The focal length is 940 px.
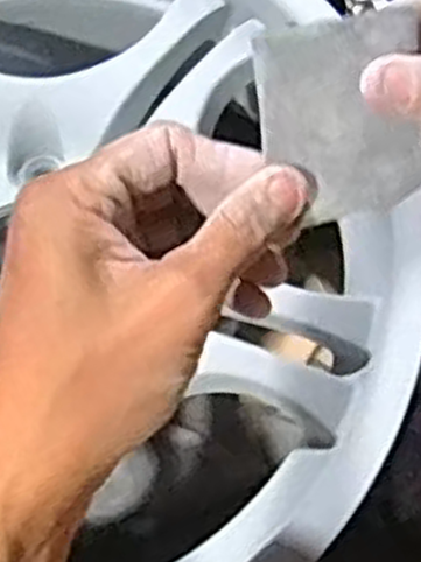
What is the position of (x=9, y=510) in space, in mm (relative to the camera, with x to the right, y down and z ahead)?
(-52, 59, 262)

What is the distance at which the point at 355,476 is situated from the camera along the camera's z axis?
1.599 feet

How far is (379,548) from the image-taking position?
67.5 centimetres

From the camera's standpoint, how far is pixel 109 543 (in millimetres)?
694

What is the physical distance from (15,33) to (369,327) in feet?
1.092

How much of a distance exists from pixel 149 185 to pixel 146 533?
17.38 inches

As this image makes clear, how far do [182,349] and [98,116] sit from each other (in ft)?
1.047

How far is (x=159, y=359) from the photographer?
0.275 metres

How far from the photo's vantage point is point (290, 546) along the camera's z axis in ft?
1.579

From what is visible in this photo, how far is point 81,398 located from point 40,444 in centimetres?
1.6

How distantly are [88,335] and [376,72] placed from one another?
0.119 meters

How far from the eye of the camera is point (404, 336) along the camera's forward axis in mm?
512

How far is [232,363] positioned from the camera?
20.30 inches

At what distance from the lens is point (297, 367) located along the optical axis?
518mm

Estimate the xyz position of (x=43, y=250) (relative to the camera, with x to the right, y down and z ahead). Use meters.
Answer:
(-0.048, -0.010, 0.283)

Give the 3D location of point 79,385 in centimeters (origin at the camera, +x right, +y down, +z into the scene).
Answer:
(-3.5, 2.8, 26.8)

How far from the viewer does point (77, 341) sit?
272 millimetres

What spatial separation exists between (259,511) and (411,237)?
0.169 metres
